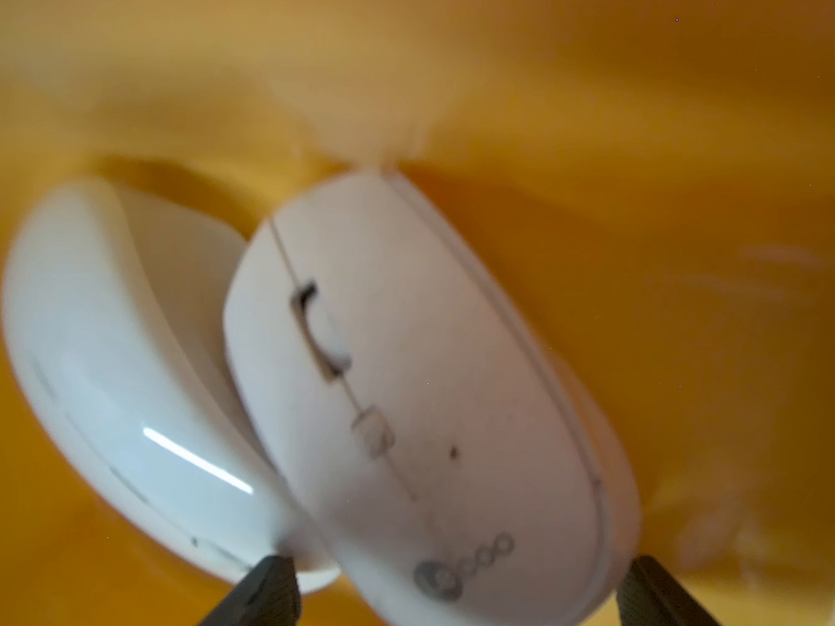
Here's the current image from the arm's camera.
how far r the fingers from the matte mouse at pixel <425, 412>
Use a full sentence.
Right now, the matte mouse at pixel <425, 412> is 44 millimeters from the gripper tips.

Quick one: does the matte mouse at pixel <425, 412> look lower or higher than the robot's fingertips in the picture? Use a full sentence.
In the picture, the matte mouse at pixel <425, 412> appears higher than the robot's fingertips.

